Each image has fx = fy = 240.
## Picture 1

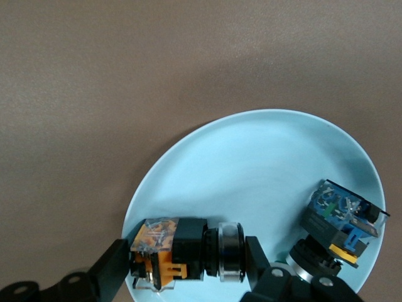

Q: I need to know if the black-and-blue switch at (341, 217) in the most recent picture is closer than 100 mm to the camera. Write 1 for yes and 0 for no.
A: 0
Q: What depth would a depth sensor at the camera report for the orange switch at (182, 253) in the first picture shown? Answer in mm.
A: approximately 139 mm
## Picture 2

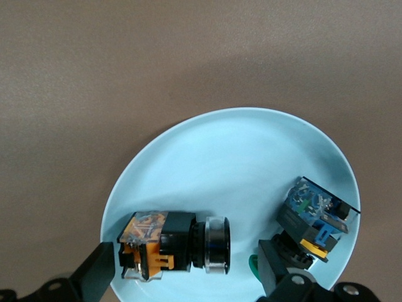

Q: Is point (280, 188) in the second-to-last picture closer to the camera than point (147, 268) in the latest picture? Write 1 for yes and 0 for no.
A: 0
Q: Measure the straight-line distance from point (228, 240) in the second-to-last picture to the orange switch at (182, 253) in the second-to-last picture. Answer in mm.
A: approximately 28 mm
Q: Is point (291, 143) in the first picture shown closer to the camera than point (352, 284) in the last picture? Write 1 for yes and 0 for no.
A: 0
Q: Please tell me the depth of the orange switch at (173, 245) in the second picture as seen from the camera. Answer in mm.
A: approximately 146 mm
